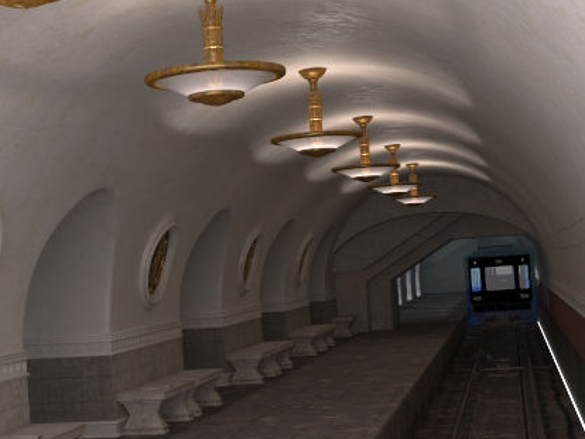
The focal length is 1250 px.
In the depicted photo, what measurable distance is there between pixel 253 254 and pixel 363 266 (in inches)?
448

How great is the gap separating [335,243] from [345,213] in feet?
5.53

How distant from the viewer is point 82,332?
48.6 ft

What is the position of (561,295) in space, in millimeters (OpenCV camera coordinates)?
(5071, 1454, 24181)

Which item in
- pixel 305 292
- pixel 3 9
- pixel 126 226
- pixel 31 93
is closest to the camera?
pixel 3 9

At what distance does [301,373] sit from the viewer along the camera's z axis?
2219cm

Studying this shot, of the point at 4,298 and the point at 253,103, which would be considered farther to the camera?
the point at 253,103

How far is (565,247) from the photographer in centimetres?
1907

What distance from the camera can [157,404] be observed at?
48.3 ft

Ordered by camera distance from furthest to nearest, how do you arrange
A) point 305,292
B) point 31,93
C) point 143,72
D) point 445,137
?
point 305,292, point 445,137, point 143,72, point 31,93

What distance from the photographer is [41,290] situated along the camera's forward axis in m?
14.9

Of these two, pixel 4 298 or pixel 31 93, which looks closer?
pixel 31 93

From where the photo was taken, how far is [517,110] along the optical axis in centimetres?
1137

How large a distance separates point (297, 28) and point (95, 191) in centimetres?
340

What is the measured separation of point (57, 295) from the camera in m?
14.8

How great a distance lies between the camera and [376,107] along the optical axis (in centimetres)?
1747

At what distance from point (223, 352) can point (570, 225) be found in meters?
7.02

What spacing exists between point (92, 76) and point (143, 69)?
769mm

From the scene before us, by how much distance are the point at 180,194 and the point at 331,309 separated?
17.6 metres

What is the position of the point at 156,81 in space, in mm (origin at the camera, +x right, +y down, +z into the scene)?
(-954, -967, 8747)

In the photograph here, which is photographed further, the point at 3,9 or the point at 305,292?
the point at 305,292

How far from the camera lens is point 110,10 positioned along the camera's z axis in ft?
30.5

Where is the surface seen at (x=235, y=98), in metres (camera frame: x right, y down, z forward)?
(-0.41, -0.86, 8.89)
